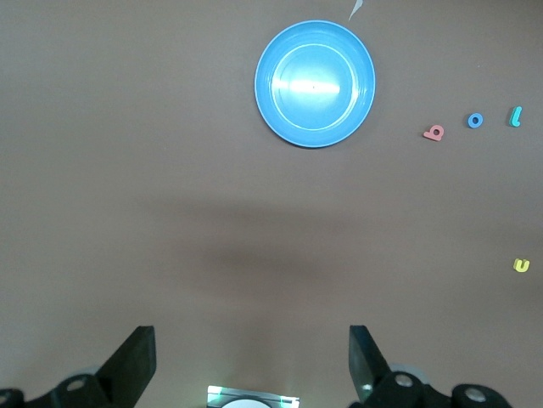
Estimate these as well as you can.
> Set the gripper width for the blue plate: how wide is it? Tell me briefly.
7.7 inches or so.
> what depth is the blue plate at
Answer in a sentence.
I'd say 21.5 inches.
